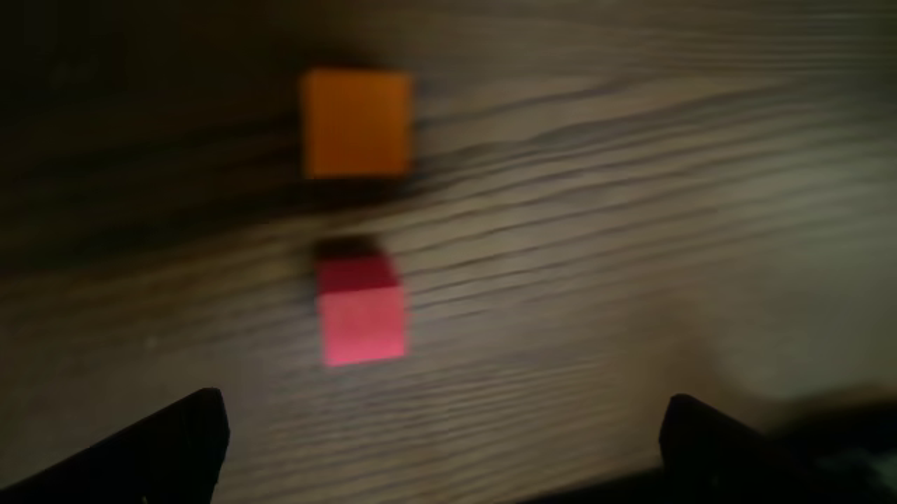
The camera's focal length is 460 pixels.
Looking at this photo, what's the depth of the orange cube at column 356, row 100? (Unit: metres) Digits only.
0.116
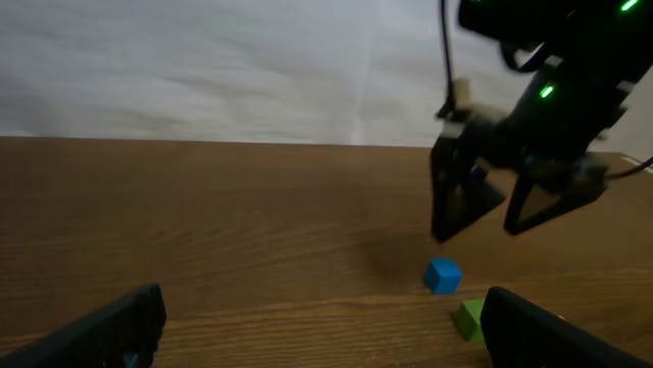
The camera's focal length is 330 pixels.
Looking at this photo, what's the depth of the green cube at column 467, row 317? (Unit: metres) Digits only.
0.307
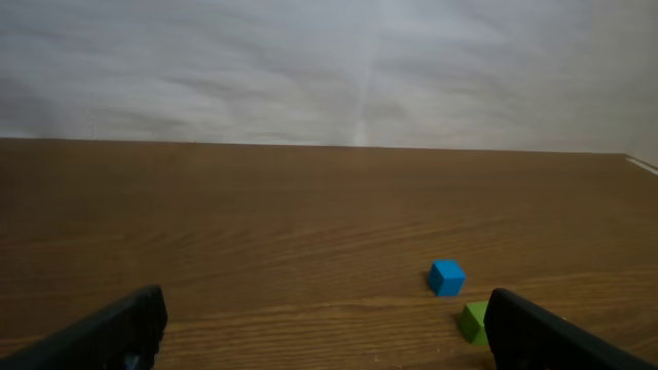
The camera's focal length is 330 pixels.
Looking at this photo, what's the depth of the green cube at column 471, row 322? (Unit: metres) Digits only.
0.307
